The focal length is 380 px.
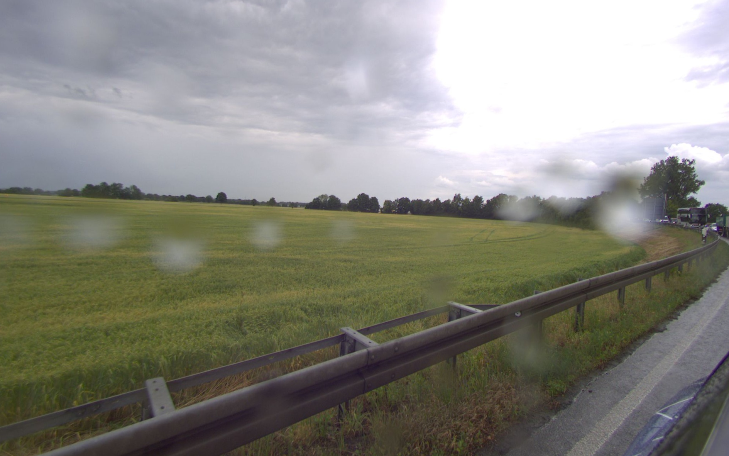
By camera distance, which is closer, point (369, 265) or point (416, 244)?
point (369, 265)

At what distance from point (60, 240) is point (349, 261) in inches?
677

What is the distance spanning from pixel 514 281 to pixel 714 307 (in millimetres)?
6116

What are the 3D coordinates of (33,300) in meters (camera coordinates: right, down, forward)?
(-7.65, 1.61, 8.81)

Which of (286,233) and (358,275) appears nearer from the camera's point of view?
(358,275)

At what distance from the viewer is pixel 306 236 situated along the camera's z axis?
36.0m

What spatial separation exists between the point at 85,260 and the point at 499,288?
15652mm

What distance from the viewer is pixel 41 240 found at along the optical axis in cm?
2107

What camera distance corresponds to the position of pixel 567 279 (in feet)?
51.2

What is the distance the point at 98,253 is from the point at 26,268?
514cm

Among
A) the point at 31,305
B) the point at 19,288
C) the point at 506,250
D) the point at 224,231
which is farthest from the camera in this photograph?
the point at 224,231

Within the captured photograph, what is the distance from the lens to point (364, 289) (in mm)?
11623

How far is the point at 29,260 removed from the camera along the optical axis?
48.2 feet

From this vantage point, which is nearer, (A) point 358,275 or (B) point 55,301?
(B) point 55,301

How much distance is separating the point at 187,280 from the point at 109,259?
20.9 feet

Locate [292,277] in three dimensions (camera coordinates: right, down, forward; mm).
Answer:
(-2586, 1699, 13802)

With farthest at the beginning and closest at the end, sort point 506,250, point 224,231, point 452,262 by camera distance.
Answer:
point 224,231 > point 506,250 > point 452,262

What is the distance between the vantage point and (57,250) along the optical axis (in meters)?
17.8

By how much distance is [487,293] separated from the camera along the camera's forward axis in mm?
12189

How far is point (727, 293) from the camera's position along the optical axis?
27.7 ft

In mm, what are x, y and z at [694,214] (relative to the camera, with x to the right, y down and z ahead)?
(61862, -2414, 72351)

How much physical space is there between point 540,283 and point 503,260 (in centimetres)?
1027

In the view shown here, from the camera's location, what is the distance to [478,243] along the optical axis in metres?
38.9
